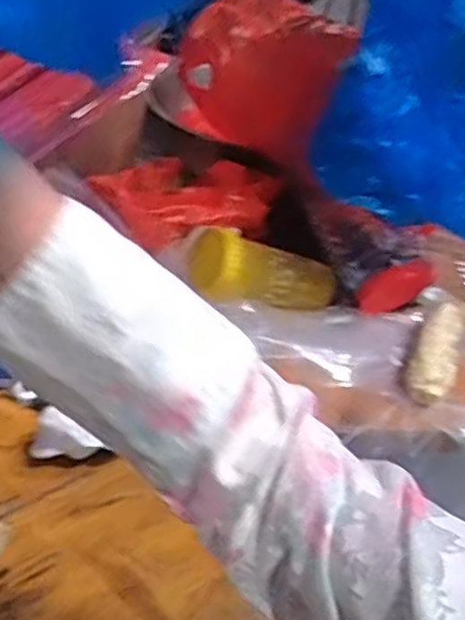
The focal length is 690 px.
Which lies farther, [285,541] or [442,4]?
[442,4]

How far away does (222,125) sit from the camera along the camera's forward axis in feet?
3.482

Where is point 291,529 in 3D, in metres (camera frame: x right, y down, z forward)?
(0.026, 0.098, 0.307)

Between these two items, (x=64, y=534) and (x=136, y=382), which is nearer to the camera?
(x=136, y=382)

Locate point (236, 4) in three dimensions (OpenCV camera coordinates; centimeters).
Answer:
(0.1, -39.5, 92.1)

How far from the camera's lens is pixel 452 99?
2.569 ft

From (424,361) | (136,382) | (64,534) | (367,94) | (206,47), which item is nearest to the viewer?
(136,382)

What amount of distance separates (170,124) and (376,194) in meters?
0.385

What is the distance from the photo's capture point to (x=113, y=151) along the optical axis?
86.9 cm

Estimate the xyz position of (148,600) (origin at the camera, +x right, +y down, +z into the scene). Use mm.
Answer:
(-60, 207, 476)

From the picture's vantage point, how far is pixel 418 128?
0.690 metres

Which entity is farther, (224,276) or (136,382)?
(224,276)

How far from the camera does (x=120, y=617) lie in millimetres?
463

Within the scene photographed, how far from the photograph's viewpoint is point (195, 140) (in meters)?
0.987

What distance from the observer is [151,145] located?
102.2 cm

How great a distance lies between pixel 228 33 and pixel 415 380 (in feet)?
1.583

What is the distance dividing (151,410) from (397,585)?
0.396ft

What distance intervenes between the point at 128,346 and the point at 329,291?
56.4 cm

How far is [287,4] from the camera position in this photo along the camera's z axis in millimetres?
944

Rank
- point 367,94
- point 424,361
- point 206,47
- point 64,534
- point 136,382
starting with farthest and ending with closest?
point 206,47 > point 424,361 > point 367,94 > point 64,534 > point 136,382

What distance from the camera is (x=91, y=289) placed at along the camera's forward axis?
0.269m

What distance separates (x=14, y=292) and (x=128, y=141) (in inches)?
26.89

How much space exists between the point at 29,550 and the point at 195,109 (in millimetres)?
775
